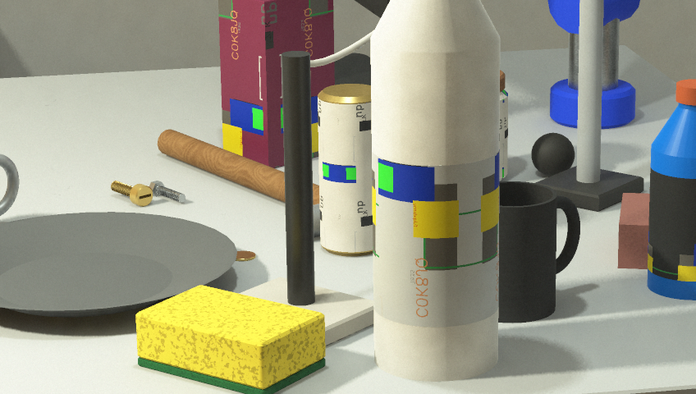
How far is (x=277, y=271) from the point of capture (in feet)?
5.50

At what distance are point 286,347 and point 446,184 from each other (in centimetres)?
15.7

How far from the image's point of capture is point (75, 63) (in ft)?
14.61

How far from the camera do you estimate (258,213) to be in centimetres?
182.8

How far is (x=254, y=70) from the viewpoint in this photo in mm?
1940

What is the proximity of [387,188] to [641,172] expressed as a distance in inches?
22.19

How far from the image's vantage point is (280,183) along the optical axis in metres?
1.84

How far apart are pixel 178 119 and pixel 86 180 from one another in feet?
0.75

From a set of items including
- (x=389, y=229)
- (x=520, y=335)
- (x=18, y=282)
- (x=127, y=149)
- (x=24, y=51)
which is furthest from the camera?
(x=24, y=51)

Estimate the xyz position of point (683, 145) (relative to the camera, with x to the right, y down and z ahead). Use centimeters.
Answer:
(25.1, -3.8, 156.9)

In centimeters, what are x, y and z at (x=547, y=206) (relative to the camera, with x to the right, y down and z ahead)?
(14.7, 0.7, 154.0)

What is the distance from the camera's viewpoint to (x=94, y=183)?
1.92 metres

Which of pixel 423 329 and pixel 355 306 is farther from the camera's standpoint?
pixel 355 306

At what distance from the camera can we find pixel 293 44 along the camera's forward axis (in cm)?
194.5

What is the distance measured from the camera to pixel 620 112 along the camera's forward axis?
207.7 cm

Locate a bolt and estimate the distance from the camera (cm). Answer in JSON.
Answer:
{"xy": [166, 191], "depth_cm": 186.5}

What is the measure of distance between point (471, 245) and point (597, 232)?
0.36 meters

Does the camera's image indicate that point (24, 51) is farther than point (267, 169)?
Yes

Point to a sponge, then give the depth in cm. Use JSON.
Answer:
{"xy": [231, 340], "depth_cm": 142.4}
